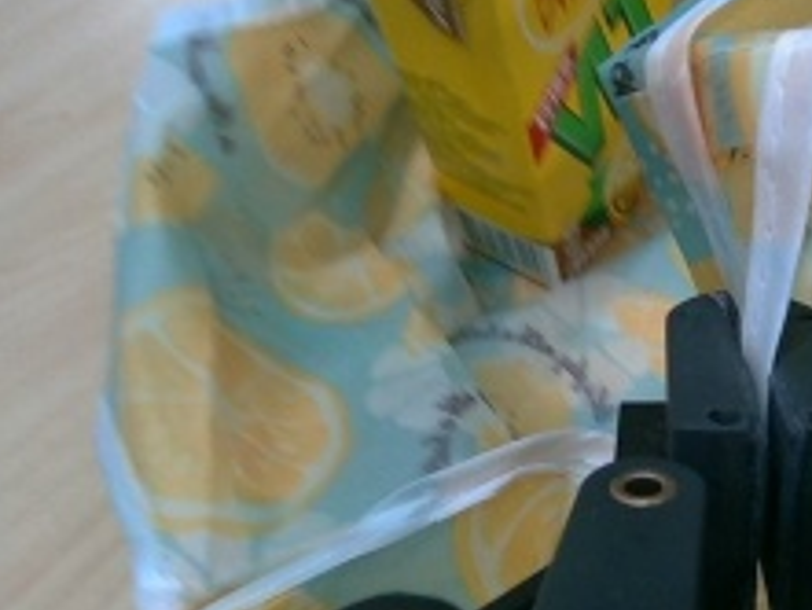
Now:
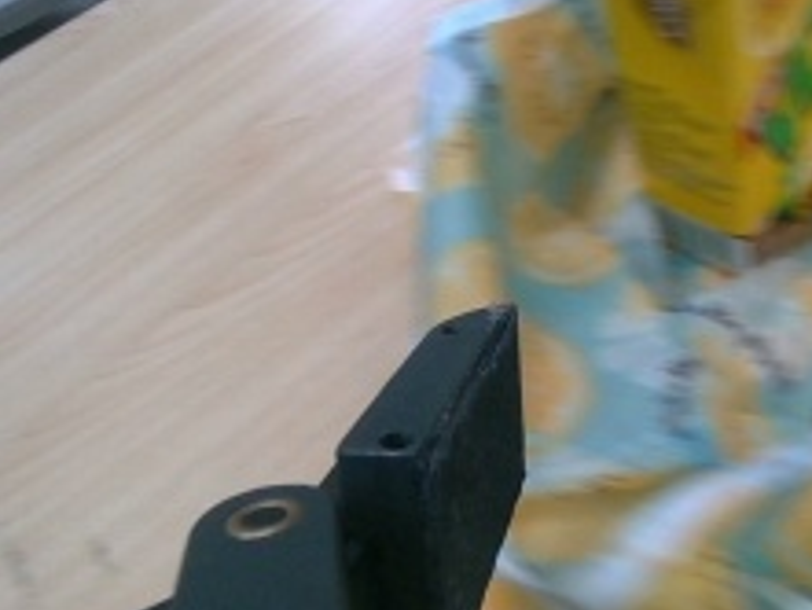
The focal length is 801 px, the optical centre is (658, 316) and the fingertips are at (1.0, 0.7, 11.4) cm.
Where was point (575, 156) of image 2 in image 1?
[366, 171]
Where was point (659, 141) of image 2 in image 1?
[451, 142]
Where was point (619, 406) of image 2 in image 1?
[380, 455]
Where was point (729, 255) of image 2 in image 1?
[542, 266]
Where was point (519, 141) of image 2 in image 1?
[274, 165]
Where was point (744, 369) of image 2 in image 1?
[561, 397]
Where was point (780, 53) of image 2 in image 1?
[566, 44]
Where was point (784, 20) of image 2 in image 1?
[567, 8]
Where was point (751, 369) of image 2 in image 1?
[567, 397]
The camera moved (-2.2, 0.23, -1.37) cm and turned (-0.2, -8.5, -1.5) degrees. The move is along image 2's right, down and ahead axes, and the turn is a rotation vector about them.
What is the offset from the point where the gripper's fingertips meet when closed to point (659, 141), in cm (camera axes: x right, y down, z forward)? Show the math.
Match in image 1: (451, 142)
Lens distortion: small
Corrected for the turn = (451, 142) rotated by (0.2, 8.5, 1.5) degrees = (578, 140)
Parallax in x = 578 - 659 = -81 px
Pixels from centre = 578 - 658 = -80 px
Depth = (focal length * move right - pixels from centre * move ahead) / parallax = (801 * (-2.2) - (-80) * (-1.37)) / (-81) = (-1762.2 - 109.6) / (-81) = -1871.8 / (-81) = 23.1 cm
Right of the camera = (x - centre x) * depth / focal length = (659 - 658) * 23.1 / 801 = 0.0 cm
Down from the camera = (y - centre y) * depth / focal length = (141 - 316) * 23.1 / 801 = -5.0 cm
Offset = (right, down, depth) - fingertips = (0.0, -5.0, 23.1) - (1.0, 0.7, 11.4) = (-1.0, -5.7, 11.7) cm
Would the fingertips close on that exact spot? no
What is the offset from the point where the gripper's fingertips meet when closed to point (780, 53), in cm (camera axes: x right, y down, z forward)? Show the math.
Match in image 1: (566, 44)
Lens distortion: small
Corrected for the turn = (566, 44) rotated by (0.2, 8.5, 1.5) degrees = (692, 42)
Parallax in x = 692 - 780 = -88 px
Pixels from centre = 692 - 658 = 34 px
Depth = (focal length * move right - pixels from centre * move ahead) / parallax = (801 * (-2.2) - 34 * (-1.37)) / (-88) = (-1762.2 - (-46.58)) / (-88) = -1715.62 / (-88) = 19.5 cm
Right of the camera = (x - centre x) * depth / focal length = (780 - 658) * 19.5 / 801 = 3.0 cm
Down from the camera = (y - centre y) * depth / focal length = (53 - 316) * 19.5 / 801 = -6.4 cm
Offset = (right, down, depth) - fingertips = (3.0, -6.4, 19.5) - (1.0, 0.7, 11.4) = (2.0, -7.1, 8.1) cm
Would the fingertips close on that exact spot? no
